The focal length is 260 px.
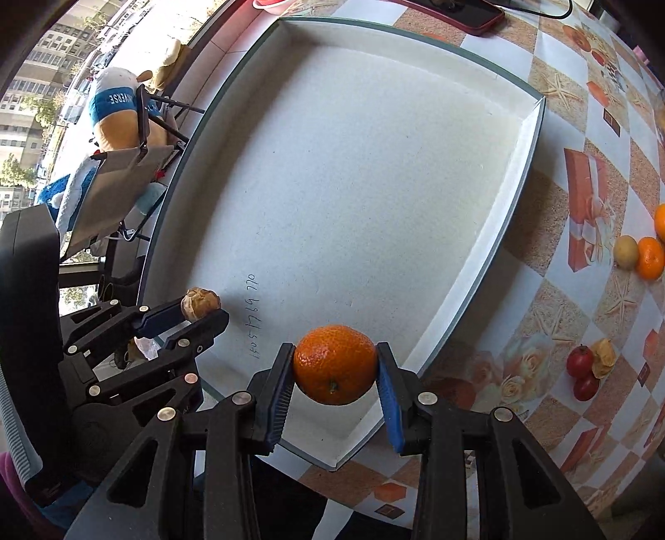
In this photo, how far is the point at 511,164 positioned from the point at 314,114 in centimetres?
14.1

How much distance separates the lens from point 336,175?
6.13 inches

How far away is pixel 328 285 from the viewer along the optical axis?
0.538 feet

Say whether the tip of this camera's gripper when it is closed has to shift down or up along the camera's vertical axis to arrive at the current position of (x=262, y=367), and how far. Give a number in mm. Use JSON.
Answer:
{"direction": "down", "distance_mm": 27}

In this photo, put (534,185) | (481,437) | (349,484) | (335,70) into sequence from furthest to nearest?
(349,484) → (335,70) → (534,185) → (481,437)

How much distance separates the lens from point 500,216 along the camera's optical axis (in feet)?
0.402

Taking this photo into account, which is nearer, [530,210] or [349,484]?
[530,210]

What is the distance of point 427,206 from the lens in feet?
0.473

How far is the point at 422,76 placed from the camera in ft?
0.435

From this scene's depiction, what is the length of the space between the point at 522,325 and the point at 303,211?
0.547 feet

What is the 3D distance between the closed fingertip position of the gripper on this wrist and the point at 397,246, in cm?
7.3

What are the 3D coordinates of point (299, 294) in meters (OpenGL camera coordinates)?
(-0.024, -0.007, -0.170)

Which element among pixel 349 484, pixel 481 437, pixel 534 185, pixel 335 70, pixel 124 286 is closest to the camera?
pixel 481 437

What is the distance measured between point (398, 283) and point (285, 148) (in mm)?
123

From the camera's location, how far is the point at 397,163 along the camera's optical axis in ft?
0.478

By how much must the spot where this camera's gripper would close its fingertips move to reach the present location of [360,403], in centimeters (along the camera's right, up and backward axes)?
(1.7, -4.9, -4.0)

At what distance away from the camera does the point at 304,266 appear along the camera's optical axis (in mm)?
167

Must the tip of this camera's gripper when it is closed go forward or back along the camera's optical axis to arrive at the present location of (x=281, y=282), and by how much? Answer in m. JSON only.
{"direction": "forward", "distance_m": 0.043}

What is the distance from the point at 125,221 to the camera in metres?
0.713

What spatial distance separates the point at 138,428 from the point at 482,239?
0.663 feet

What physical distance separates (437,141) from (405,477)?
0.849 feet

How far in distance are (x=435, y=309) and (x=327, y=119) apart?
148mm

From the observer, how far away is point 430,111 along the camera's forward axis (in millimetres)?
136

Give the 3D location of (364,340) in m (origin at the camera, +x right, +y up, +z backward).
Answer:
(0.012, -0.024, -0.107)

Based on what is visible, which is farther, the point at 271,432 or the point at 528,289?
the point at 528,289

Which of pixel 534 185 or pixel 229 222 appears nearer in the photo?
pixel 534 185

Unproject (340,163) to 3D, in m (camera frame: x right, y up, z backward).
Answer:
(0.003, 0.079, -0.154)
